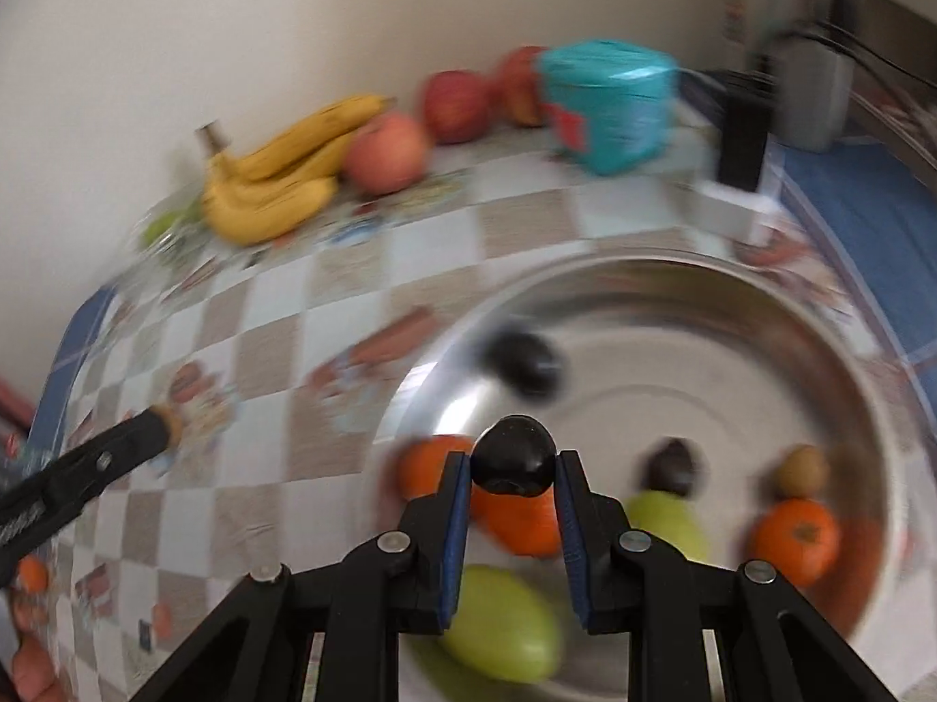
<question>Would you mind estimating how wide the dark plum at <515, 457> is (centimeters)?</question>
<answer>2.3 centimetres.</answer>
<question>For my depth test, please say which of the small brown kiwi at <801, 467> and the dark plum at <515, 457> is the farther object.</question>
<answer>The small brown kiwi.</answer>
<question>Determine the distance from the small brown kiwi at <801, 467> to the silver tray at <748, 376>. Measure in centimeters.</question>
<answer>5.8 centimetres.</answer>
<question>How far does the small dark fruit at <674, 467> lie from the point of view of this shot (centimeters)?</question>
<answer>15.4 centimetres.</answer>
